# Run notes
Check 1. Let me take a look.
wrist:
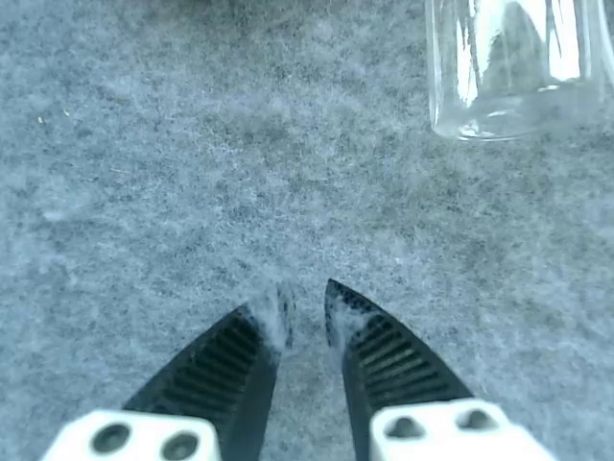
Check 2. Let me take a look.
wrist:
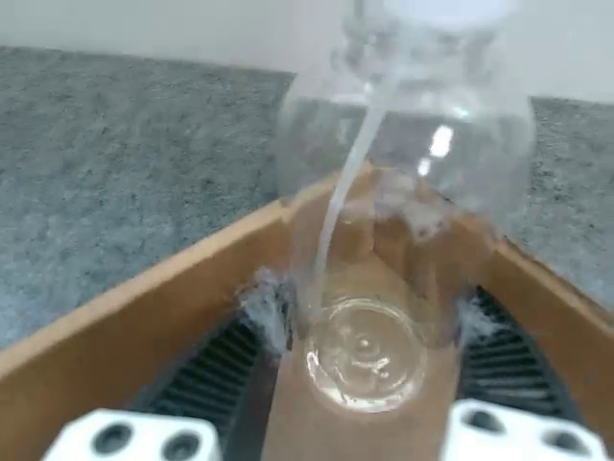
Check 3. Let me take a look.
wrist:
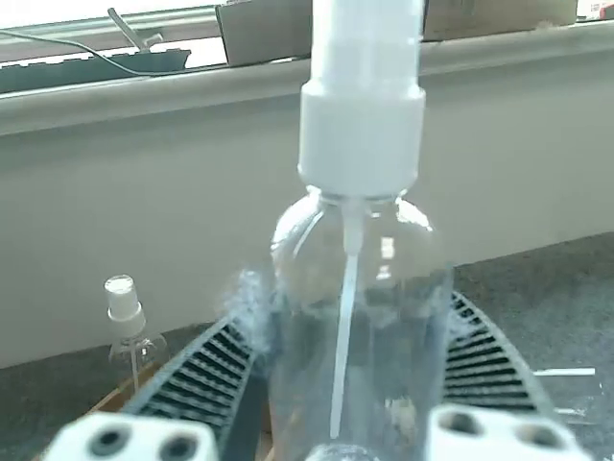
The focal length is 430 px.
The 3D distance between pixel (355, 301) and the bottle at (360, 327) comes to 0.7 cm.
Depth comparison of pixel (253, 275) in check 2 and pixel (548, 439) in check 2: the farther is pixel (253, 275) in check 2.
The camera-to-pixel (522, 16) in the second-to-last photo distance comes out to 19.8 cm.
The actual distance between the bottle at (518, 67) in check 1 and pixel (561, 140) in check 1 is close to 2.6 cm.
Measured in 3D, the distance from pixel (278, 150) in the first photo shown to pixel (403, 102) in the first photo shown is 4.2 cm.
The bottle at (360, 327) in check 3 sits 9.8 cm from the camera.
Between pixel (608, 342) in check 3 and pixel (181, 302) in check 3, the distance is 41.4 cm.
